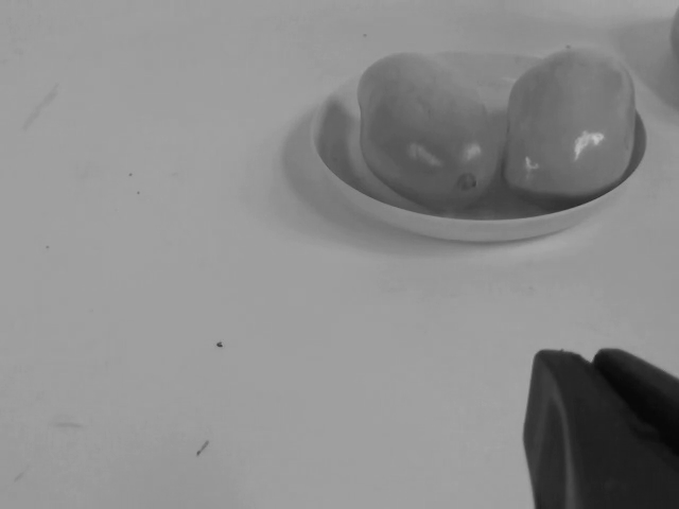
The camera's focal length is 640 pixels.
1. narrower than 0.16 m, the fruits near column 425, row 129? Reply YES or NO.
YES
